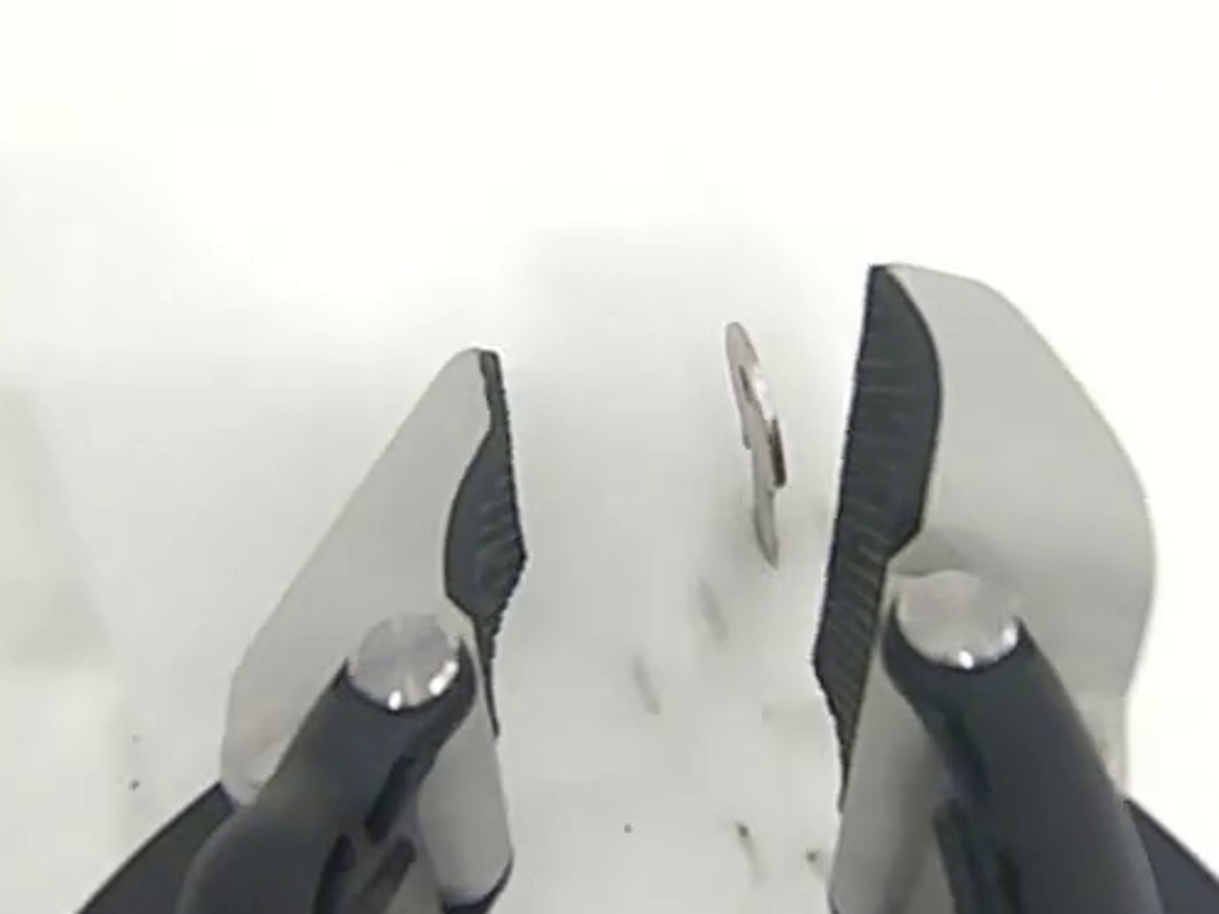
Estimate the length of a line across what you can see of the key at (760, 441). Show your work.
Real size ~ 3.0 cm
Opposite edges: (743, 326), (778, 559)
Size in pixels = sqrt((778 - 743)**2 + (559 - 326)**2) = 236 px
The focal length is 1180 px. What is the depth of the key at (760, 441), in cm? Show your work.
Distance = focal length * real size / size in pixels = 1180 * 3.0 / 236 = 15.0 cm
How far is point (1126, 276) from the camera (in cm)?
15.5
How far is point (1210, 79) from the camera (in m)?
0.158
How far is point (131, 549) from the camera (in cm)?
14.1
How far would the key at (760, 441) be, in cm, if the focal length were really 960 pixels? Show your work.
Distance = focal length * real size / size in pixels = 960 * 3.0 / 236 = 12.2 cm
